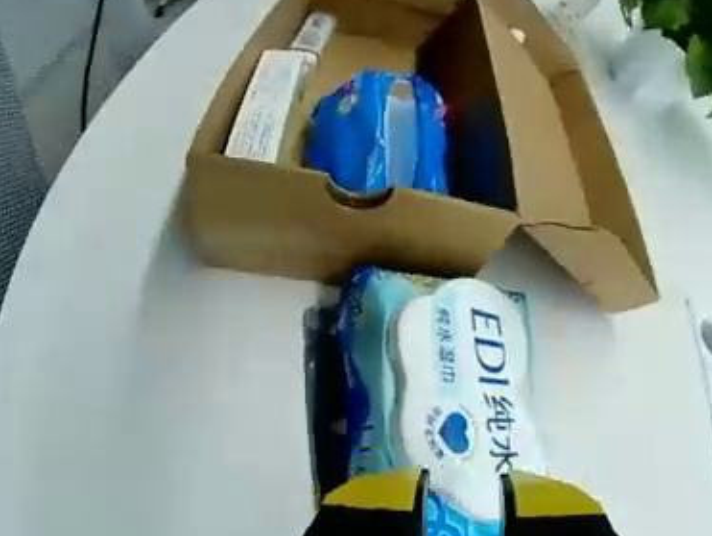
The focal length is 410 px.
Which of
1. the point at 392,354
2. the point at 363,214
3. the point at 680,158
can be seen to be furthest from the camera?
the point at 680,158

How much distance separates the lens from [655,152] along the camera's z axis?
17.07 inches

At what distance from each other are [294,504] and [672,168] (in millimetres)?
597

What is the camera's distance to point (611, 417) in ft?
0.754

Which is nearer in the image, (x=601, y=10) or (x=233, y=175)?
(x=233, y=175)

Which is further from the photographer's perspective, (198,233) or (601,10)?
(601,10)

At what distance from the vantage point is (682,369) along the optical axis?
26.4cm

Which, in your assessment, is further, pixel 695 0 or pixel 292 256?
pixel 695 0

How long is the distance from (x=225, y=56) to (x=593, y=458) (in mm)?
436

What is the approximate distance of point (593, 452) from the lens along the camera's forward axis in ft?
0.706

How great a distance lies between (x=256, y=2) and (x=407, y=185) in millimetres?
342

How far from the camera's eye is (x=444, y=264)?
0.206 m

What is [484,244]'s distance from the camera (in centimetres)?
18.9

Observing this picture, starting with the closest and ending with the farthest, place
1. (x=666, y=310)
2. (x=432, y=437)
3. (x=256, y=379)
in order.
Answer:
(x=432, y=437) → (x=256, y=379) → (x=666, y=310)

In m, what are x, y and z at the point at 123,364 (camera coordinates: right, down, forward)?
(-0.131, 0.049, 0.192)

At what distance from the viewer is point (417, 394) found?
0.469ft

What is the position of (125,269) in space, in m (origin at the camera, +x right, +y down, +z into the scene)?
(-0.141, 0.000, 0.217)

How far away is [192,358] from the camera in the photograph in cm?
20.3

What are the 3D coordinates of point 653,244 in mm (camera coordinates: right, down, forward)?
(299, -27, 332)

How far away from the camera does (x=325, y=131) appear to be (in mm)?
242

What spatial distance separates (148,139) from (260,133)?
128 mm

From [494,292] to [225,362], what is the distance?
144 mm

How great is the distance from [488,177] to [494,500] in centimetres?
16.3
